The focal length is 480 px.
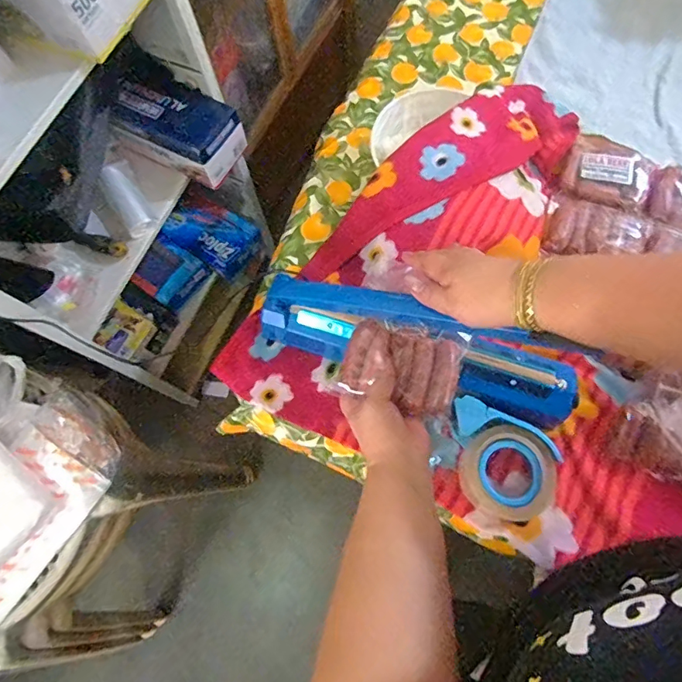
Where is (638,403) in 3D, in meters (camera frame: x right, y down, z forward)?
(0.352, 0.072, 0.585)

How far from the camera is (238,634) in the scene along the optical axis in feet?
4.015

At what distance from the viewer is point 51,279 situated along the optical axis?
77.0 centimetres

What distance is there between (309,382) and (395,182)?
29.3 centimetres

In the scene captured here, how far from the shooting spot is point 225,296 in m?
1.131

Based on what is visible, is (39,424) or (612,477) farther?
(39,424)

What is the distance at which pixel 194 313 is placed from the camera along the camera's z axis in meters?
1.097

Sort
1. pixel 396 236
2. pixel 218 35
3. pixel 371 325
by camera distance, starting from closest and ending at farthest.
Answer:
pixel 371 325 → pixel 396 236 → pixel 218 35

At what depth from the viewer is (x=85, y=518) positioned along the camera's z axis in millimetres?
745

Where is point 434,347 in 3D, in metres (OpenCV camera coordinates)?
(0.107, 0.006, 0.560)

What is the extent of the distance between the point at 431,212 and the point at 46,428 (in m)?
0.631

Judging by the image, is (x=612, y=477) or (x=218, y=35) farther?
(x=218, y=35)

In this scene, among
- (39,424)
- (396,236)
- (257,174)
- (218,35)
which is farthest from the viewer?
(257,174)

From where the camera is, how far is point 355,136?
76.2cm

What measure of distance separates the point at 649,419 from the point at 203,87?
2.697 ft

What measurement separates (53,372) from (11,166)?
1.228 feet

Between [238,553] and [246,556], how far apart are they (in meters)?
0.021

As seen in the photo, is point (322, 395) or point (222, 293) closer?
point (322, 395)

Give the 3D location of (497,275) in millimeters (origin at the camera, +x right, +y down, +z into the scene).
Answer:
(141, -60, 432)

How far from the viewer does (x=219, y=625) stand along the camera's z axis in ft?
3.991

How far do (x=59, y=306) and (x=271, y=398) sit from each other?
0.393m

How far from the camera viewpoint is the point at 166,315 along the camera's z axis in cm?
105.8

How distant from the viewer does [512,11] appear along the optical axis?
82.6 centimetres
